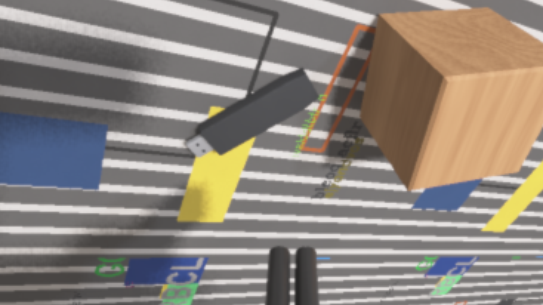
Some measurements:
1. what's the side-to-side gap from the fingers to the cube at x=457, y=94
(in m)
0.043 right
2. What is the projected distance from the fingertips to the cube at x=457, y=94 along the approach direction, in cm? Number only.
3.1
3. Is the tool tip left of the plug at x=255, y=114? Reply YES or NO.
NO
